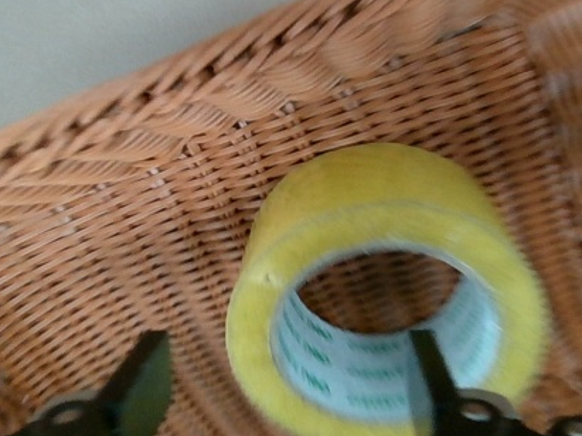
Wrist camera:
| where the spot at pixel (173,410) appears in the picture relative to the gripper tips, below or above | below |
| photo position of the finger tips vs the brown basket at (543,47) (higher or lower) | lower |
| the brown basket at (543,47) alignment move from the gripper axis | right by 9.2 centimetres; up by 9.5 centimetres |
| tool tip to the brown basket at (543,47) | 14.0 centimetres |
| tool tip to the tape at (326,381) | 5.5 centimetres |
